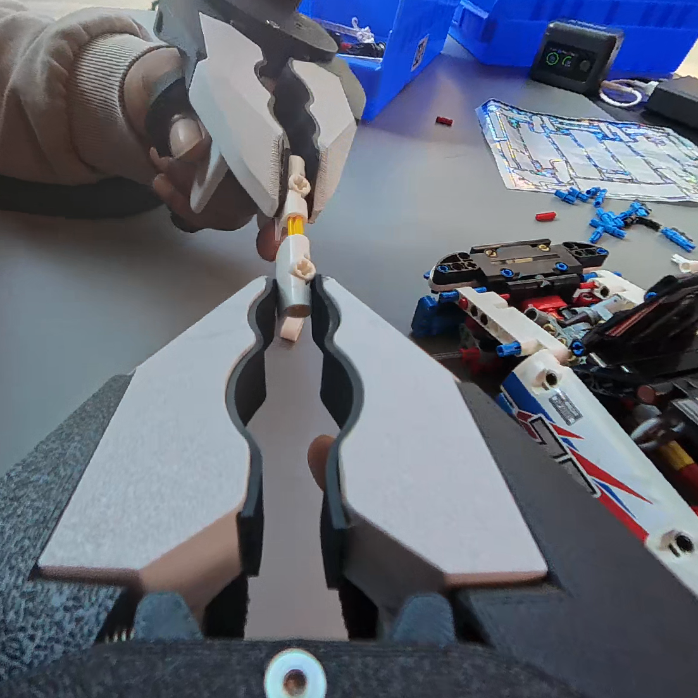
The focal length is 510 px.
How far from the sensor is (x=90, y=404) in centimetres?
8.5

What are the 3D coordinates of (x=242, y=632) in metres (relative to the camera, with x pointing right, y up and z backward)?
(-0.036, -0.091, -0.165)

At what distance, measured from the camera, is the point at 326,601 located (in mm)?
176

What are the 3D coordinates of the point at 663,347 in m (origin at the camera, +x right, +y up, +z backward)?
(0.122, 0.001, -0.216)

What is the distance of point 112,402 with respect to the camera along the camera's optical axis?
0.086 m

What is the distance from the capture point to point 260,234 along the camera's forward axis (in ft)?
0.683

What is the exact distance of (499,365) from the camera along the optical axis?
258 mm

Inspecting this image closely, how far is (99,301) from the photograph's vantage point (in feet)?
0.847

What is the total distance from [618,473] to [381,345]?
11.6 centimetres

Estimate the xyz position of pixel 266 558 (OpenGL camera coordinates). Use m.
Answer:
(-0.031, -0.074, -0.182)

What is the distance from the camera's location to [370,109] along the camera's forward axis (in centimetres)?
45.0

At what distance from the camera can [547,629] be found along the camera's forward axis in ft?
0.203

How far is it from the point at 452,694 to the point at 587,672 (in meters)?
0.017

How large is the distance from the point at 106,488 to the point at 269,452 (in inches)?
5.63

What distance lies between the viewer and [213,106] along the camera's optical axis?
0.161m
